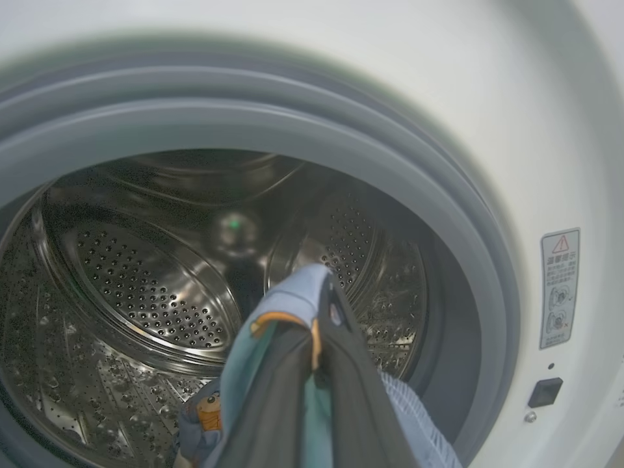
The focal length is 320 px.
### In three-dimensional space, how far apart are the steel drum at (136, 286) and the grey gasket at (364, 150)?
approx. 0.513 metres

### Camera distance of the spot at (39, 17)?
approx. 0.087 metres

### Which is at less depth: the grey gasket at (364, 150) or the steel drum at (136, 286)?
the grey gasket

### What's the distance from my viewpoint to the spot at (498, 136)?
approx. 0.133 metres

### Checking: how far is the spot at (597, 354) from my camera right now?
approx. 0.205 metres

